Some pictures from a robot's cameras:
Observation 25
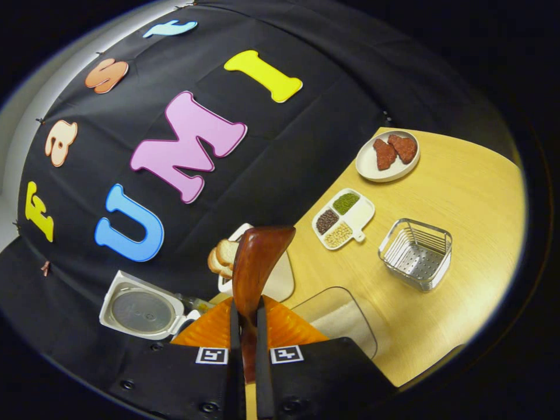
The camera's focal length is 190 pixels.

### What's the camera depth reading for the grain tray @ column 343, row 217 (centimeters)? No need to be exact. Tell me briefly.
About 46 cm from the camera.

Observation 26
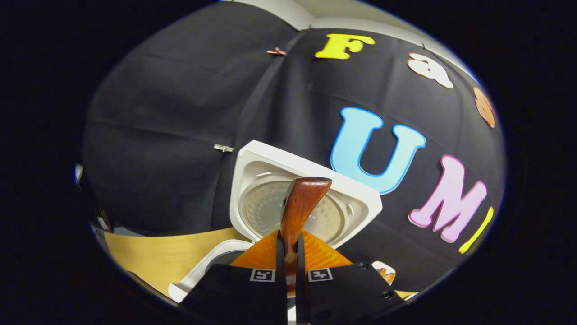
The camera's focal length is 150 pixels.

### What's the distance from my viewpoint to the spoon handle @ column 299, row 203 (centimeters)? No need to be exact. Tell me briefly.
Estimated at 10 cm.

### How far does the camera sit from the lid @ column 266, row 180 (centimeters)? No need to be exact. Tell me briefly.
Maybe 20 cm.

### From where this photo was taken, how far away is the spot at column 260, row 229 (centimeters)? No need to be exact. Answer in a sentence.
Its depth is about 25 cm.

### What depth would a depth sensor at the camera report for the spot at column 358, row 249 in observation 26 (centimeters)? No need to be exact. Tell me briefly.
Depth: 44 cm.

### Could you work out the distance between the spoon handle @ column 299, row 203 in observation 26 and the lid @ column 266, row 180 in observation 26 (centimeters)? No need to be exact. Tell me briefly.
Approximately 11 cm.

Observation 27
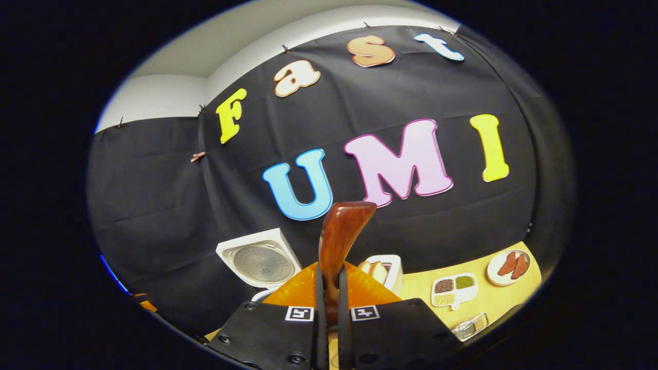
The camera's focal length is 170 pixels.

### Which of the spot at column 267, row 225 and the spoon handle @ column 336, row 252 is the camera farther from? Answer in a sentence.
That's the spot at column 267, row 225.

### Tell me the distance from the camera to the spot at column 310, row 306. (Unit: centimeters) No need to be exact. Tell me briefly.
Estimated at 7 cm.

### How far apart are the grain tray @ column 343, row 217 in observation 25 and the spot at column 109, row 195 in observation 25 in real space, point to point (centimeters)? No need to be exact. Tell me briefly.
Straight line: 82 cm.

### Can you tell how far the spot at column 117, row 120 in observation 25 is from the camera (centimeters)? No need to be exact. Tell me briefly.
Close to 41 cm.

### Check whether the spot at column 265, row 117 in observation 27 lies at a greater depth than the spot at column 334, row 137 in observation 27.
Yes

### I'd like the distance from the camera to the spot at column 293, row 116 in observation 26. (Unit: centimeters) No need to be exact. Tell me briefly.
58 cm.

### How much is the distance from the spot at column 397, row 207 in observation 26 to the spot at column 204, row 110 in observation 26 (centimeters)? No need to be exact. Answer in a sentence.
I get 104 cm.

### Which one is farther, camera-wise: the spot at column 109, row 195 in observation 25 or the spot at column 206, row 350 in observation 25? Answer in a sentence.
The more distant is the spot at column 109, row 195 in observation 25.

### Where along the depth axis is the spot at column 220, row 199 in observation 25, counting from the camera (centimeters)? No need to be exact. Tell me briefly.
63 cm.

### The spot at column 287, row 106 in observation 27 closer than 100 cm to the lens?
Yes

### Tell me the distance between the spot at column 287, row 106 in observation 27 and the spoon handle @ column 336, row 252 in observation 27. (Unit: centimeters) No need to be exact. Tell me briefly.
About 77 cm.

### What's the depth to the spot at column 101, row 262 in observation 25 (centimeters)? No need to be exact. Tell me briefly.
Roughly 54 cm.

